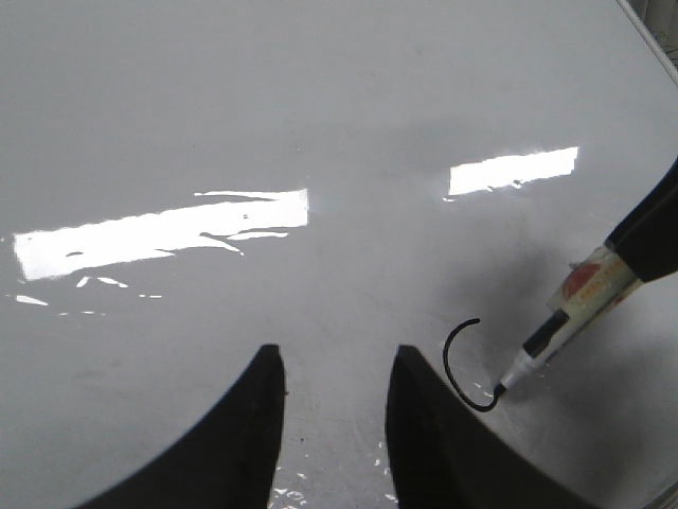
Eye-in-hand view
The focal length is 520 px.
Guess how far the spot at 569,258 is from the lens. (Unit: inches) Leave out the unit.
14.0
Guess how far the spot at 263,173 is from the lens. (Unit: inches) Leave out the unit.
10.8
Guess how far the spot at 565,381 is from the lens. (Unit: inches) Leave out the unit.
12.0
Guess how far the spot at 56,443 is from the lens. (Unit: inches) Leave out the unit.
7.4
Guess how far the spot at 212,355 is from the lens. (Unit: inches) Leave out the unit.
8.8
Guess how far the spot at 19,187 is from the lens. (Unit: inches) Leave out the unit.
8.7
